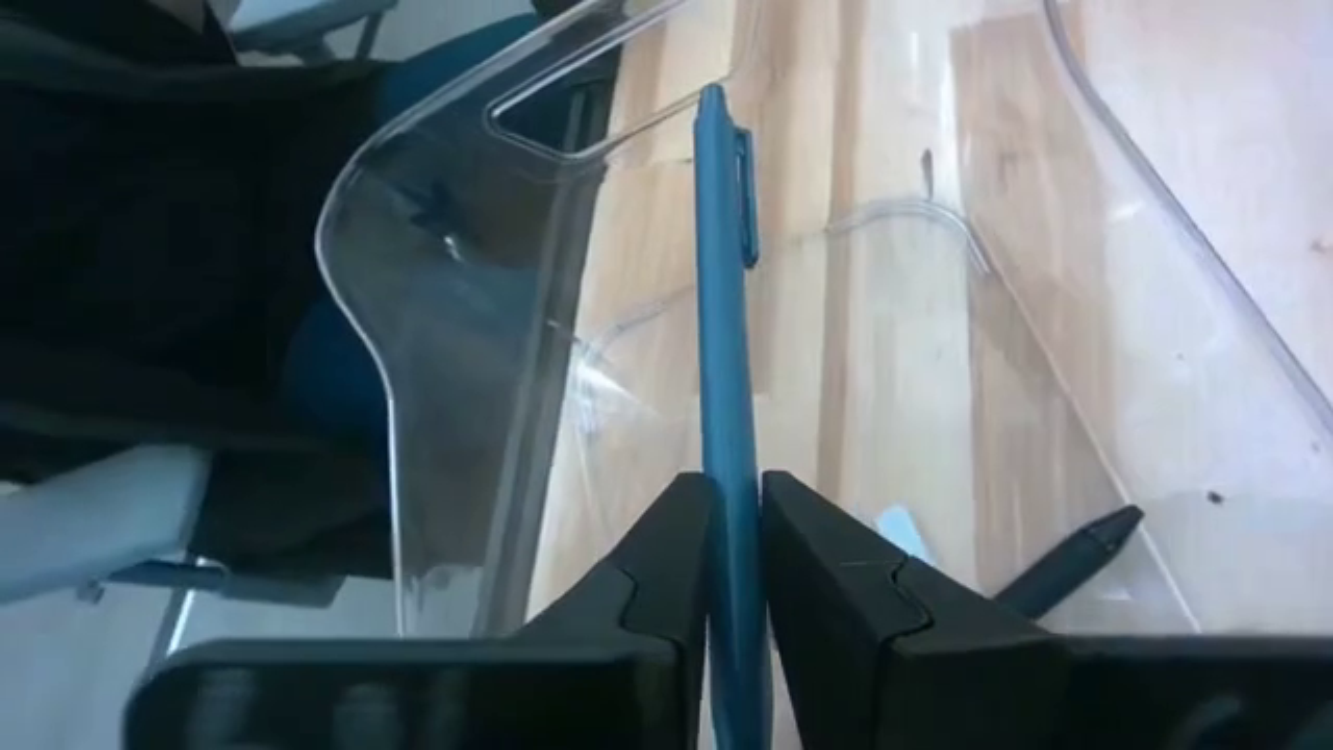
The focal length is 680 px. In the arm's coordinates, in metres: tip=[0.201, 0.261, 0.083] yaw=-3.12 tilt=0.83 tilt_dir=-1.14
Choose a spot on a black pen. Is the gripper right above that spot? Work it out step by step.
Black pen: at (1090, 548)
Where the gripper would land: (732, 493)
Error right in the picture ≈ 0.063 m
Error up in the picture ≈ 0.000 m
Picture right, in the arm's axes = (cos(yaw), sin(yaw)) = (cos(-3.12), sin(-3.12)) = (-1.000, -0.022)
Picture up, in the arm's axes = (-sin(yaw), cos(yaw)) = (0.022, -1.000)
Move = error right × picture right + error up × picture up = 0.063 × (-1.000, -0.022) + 0.000 × (0.022, -1.000) = (-0.063, -0.001) m
Target = tip + move = (0.201, 0.261) + (-0.063, -0.001) = (0.138, 0.260) m
Distance to move = √((-0.063)² + (-0.001)²) = 0.063 m
Lined up (within 0.02 m)? 0.063 ≥ 0.02, so no
